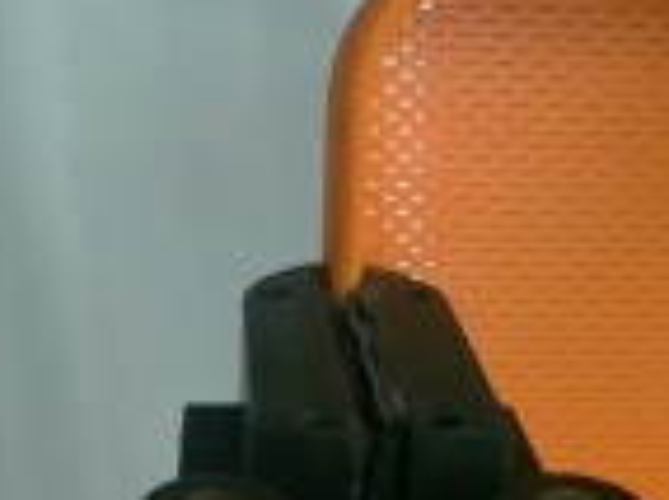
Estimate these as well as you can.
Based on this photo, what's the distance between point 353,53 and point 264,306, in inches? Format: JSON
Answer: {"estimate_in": 0.9}
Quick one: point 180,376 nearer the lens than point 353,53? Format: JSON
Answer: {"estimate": false}
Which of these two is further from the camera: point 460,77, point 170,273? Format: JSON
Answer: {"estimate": "point 170,273"}
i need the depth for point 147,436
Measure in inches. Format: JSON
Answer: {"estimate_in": 9.2}
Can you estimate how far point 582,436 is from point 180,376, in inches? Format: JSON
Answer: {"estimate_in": 6.0}
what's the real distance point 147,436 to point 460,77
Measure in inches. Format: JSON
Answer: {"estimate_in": 6.3}
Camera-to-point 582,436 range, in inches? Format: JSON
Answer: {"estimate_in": 4.1}
